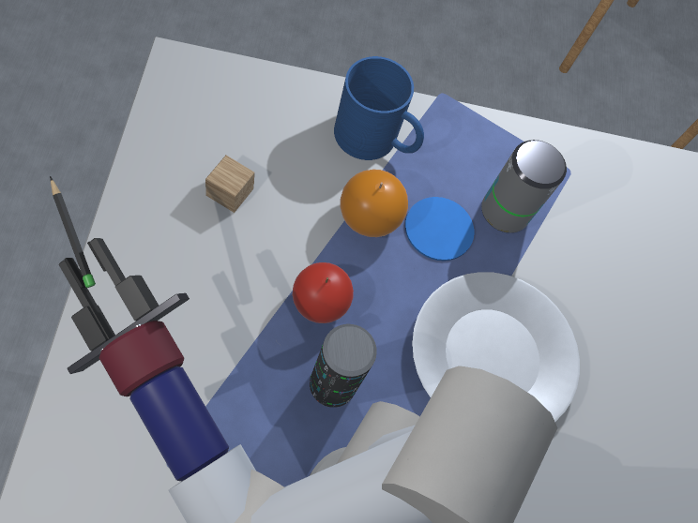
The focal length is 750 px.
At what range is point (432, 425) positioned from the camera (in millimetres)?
462

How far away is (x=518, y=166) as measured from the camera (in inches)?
33.68

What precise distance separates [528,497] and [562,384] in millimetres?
134

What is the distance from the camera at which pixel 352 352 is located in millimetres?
720

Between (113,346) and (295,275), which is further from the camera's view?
(295,275)

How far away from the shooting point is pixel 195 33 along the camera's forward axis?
6.538ft

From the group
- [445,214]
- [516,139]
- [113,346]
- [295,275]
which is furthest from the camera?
[516,139]

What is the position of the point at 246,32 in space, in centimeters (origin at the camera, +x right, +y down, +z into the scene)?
(-27.9, -62.2, 202.0)

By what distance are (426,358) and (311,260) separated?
0.593 ft

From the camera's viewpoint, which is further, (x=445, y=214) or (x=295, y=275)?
(x=445, y=214)

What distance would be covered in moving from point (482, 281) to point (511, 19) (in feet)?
4.955

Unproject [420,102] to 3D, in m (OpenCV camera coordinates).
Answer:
(0.099, -0.219, 1.026)

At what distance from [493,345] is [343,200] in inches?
9.73

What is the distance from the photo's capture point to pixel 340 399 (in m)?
0.796

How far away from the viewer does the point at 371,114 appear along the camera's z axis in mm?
884

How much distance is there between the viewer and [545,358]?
2.911 feet

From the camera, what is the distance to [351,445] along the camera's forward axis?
24.16 inches

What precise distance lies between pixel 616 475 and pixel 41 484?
2.037ft

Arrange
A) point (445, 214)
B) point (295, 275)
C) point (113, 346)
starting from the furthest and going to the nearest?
point (445, 214) → point (295, 275) → point (113, 346)

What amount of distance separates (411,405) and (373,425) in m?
0.243

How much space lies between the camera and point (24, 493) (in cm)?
74.8

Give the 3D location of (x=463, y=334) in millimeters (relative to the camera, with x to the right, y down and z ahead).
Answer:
(136, 86, 887)
